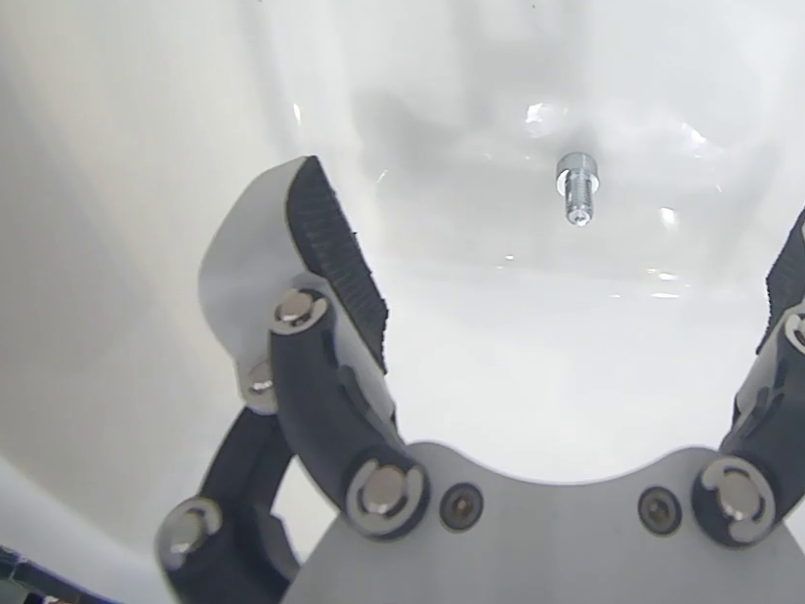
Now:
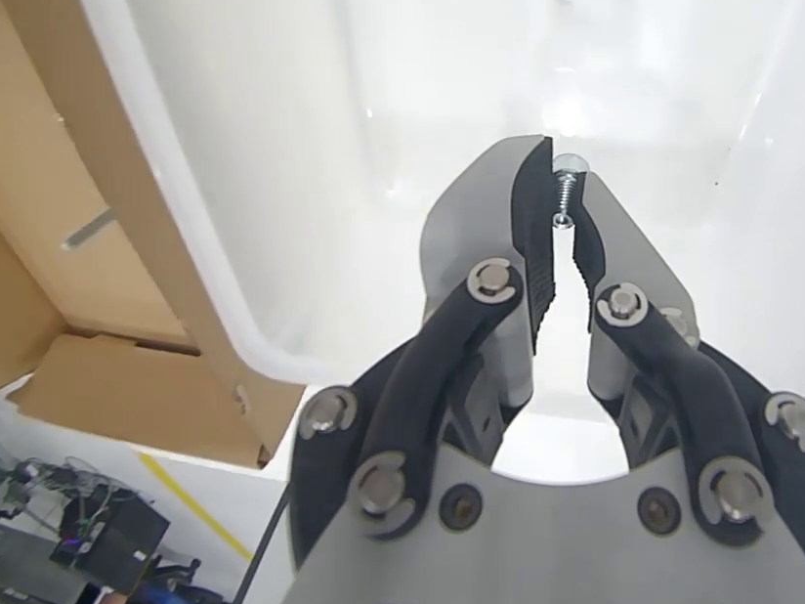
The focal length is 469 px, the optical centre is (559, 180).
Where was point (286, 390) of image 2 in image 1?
hidden
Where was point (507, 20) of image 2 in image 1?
[527, 6]
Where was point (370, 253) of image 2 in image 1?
hidden
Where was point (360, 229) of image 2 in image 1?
hidden
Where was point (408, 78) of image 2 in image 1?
[361, 95]
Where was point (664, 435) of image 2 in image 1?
on the gripper
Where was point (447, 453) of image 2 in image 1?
on the gripper
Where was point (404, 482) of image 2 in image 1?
on the gripper
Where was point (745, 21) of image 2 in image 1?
out of view
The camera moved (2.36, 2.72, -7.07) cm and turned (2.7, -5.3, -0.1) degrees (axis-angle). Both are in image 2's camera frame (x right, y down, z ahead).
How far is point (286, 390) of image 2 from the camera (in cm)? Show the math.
Same point in image 1: hidden, so can't triangulate
Depth by eye ≈ 30.5 cm
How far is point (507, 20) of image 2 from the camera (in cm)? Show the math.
Same point in image 1: (527, 6)
Lens distortion: small
With the camera's turn undone = (527, 6) rotated by (-2.7, 5.3, 0.1) degrees = (571, 31)
Parallax in x = 571 - 507 = 64 px
Pixels from centre = 571 - 559 = 12 px
Depth = (focal length * move right - pixels from centre * move ahead) / parallax = (469 * 2.36 - 12 * (-7.07)) / 64 = (1106.84 - (-84.84)) / 64 = 1191.68 / 64 = 18.6 cm
